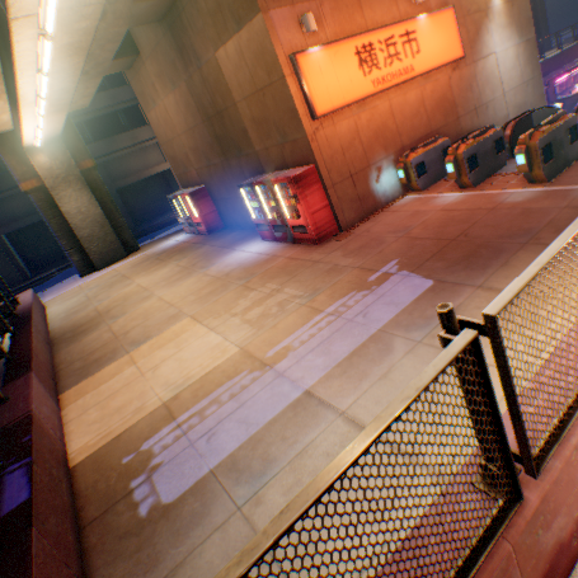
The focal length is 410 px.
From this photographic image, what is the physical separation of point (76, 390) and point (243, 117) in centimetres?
862

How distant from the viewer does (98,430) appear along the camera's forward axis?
718cm

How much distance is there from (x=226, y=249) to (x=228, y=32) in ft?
22.7

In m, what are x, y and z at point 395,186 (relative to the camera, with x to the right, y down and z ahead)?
(3.33, -3.21, 12.09)

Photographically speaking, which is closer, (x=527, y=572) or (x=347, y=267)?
(x=527, y=572)

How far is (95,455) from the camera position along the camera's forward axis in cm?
655

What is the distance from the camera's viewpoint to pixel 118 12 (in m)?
9.41

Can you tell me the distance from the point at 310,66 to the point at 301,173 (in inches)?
105

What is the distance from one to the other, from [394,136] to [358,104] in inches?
62.9

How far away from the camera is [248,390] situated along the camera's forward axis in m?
6.36

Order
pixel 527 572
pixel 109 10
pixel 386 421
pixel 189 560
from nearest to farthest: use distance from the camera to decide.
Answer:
pixel 386 421 → pixel 527 572 → pixel 189 560 → pixel 109 10

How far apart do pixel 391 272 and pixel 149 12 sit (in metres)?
11.0

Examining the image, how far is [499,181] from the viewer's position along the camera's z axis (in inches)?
392

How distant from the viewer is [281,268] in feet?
34.9

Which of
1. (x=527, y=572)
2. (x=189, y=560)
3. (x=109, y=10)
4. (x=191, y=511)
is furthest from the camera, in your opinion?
(x=109, y=10)

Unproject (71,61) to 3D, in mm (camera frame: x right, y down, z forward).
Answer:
(-4828, -5129, 9151)

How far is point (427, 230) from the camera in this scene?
9014mm

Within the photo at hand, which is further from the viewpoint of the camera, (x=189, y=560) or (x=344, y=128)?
(x=344, y=128)

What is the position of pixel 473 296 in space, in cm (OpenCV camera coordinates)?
(284, 10, 604)

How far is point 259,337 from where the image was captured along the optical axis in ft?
25.4

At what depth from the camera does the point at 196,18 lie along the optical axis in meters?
11.5

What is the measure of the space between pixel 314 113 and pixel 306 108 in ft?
0.87

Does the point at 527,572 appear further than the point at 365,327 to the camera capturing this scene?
No
